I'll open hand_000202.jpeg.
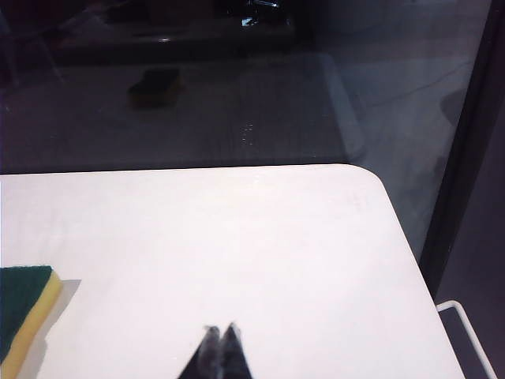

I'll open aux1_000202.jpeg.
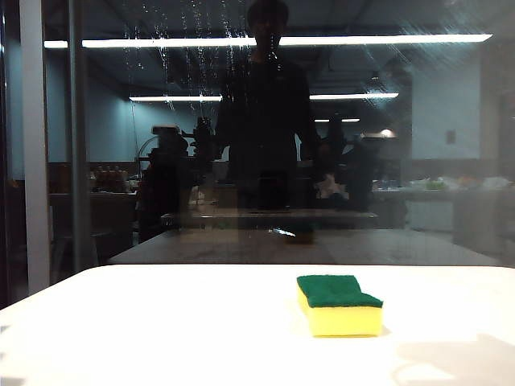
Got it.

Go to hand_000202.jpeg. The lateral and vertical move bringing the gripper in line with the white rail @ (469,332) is 18 cm right and 18 cm down.
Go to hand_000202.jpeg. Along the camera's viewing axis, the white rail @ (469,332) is 30 cm out.
